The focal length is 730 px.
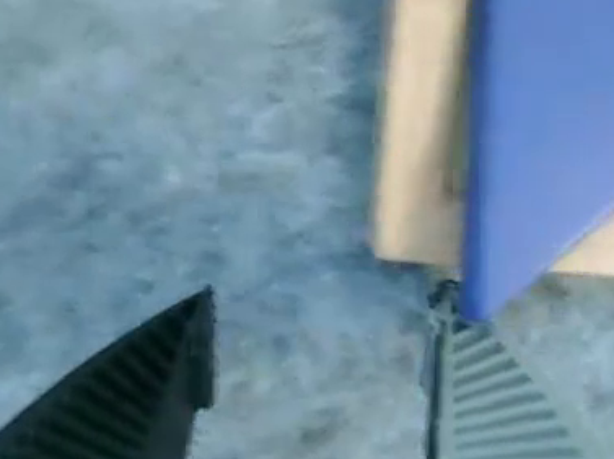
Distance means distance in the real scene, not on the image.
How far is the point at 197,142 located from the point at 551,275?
64 millimetres

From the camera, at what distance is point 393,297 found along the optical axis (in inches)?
5.15

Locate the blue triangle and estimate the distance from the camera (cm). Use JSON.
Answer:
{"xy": [572, 80], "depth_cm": 10.5}

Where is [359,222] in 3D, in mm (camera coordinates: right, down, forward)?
(9, -1, 126)

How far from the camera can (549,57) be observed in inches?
4.10

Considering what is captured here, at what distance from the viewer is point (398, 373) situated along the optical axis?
0.447ft

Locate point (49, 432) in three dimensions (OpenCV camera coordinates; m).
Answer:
(-0.033, 0.026, 0.092)

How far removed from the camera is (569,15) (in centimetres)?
10.4

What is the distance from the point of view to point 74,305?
0.131 m

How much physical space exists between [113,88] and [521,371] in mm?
75

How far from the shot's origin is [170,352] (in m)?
0.112

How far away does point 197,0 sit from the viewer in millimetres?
112

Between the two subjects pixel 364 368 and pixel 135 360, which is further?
pixel 364 368

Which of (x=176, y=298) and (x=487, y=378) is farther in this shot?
(x=176, y=298)

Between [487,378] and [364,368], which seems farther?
[364,368]

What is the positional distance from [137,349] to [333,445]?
0.049 meters

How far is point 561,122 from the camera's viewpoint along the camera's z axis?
0.105 metres

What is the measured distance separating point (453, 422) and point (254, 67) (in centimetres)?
6.0
